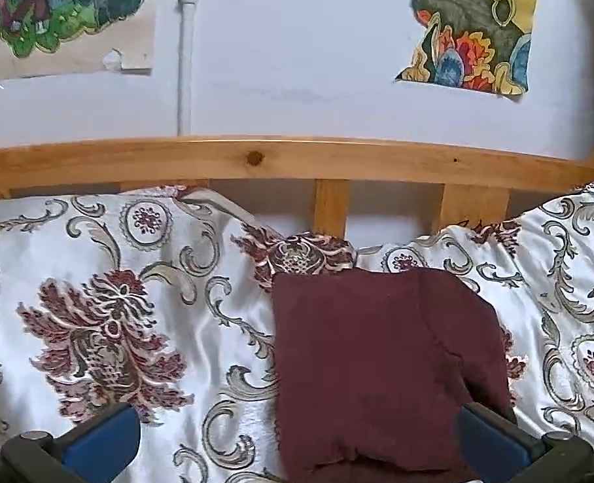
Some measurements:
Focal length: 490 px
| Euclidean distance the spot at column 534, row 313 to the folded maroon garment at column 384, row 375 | 24 cm |
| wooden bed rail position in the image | column 266, row 162 |
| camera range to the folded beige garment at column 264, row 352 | not visible |
